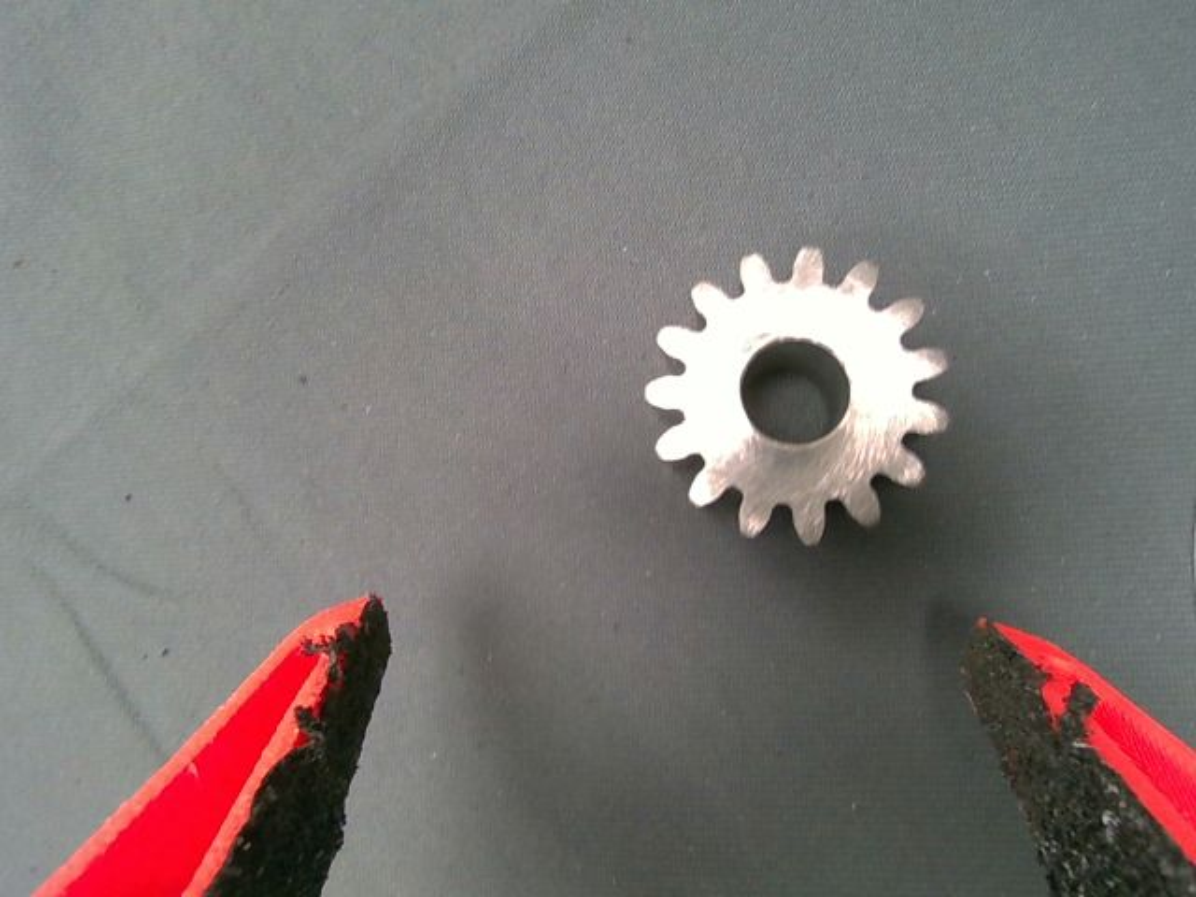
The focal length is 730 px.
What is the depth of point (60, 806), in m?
0.137
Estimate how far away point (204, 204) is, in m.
0.141
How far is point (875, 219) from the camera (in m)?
0.123
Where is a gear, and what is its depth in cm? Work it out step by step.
Pixel: (804, 309)
Edges: (685, 369), (941, 430)
Size in the image = sqrt((941 - 685)^2 + (430 - 369)^2) = 263 px
Physical size ≈ 3.7 cm
Depth = focal length * physical size / size in the image = 730 * 3.7 / 263 = 10.3 cm
